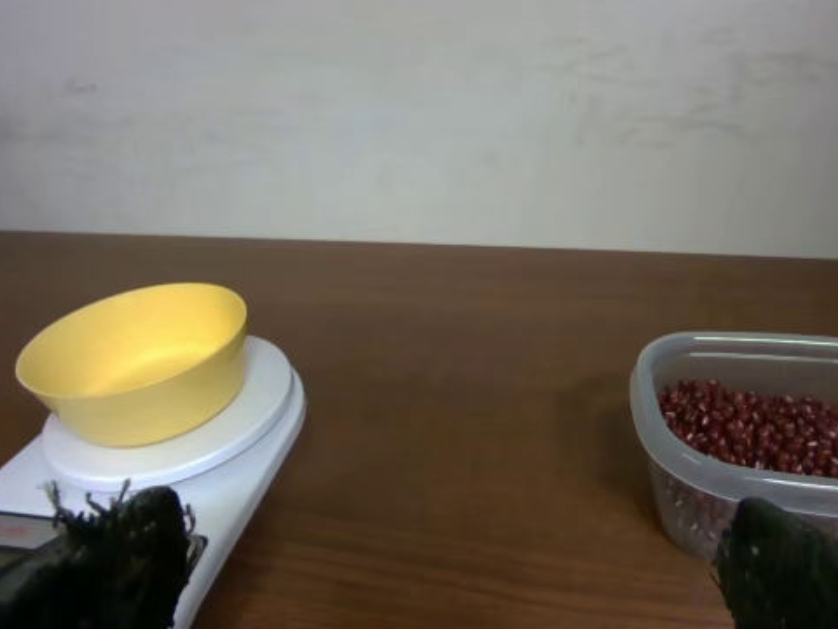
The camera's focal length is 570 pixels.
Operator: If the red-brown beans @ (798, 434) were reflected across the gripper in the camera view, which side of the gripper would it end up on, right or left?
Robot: left
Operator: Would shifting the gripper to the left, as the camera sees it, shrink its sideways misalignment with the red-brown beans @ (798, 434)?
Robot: no
